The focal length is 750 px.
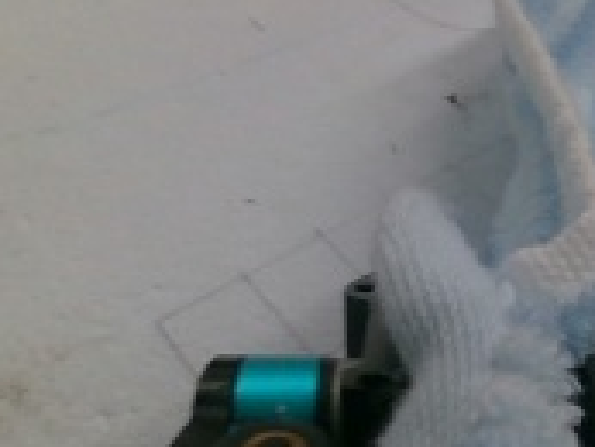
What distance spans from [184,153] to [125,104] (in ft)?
0.070

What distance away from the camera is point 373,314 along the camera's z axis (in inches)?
3.95

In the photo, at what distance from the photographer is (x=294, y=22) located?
21.5 cm

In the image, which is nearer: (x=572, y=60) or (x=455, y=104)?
(x=572, y=60)

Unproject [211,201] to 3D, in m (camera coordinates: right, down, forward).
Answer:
(-0.018, -0.004, 0.167)

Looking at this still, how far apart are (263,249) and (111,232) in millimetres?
31

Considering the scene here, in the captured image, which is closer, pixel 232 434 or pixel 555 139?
pixel 232 434

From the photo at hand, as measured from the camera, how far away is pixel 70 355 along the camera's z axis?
0.139 meters

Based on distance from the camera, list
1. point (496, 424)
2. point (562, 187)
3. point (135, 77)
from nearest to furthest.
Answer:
1. point (496, 424)
2. point (562, 187)
3. point (135, 77)

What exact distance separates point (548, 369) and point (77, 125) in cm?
13.2

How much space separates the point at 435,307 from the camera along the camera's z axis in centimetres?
8.8

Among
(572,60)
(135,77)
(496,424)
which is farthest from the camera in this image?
(135,77)

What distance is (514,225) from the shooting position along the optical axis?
0.410 ft

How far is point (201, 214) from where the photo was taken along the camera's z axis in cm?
16.4

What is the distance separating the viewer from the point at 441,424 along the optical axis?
0.073 meters

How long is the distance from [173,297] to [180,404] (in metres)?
0.024

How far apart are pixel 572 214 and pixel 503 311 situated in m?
0.029

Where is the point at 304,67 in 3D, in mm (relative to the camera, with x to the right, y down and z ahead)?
(3, -41, 202)

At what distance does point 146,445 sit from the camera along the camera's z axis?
127 millimetres

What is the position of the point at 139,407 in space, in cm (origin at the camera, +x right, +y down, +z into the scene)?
(-2.7, 3.2, 13.2)

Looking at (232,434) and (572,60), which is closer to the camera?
(232,434)

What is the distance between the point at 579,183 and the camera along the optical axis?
0.373 ft
